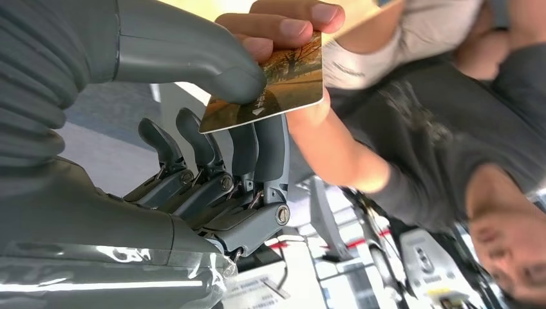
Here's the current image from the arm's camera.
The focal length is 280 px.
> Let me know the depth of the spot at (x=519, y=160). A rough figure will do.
0.51 m.
